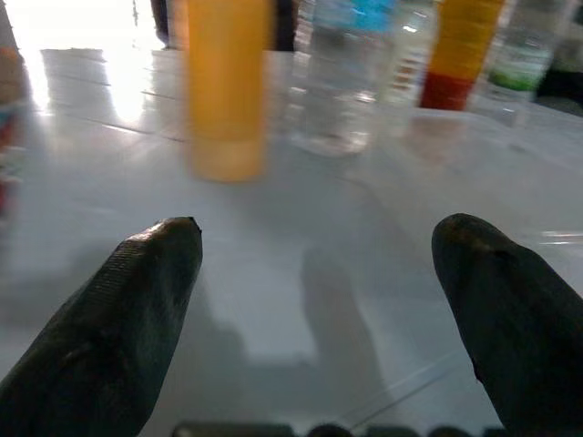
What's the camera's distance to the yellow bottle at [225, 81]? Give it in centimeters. Looks like 20.9 cm.
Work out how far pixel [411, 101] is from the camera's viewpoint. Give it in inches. It's roughly 13.6 in from the lens.
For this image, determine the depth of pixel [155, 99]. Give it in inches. Roughly 15.0 in from the viewpoint.
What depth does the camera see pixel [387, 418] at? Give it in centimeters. The depth is 11.9 cm.
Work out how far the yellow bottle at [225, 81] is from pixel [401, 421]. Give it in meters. Approximately 0.186 m.
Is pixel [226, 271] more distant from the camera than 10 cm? yes
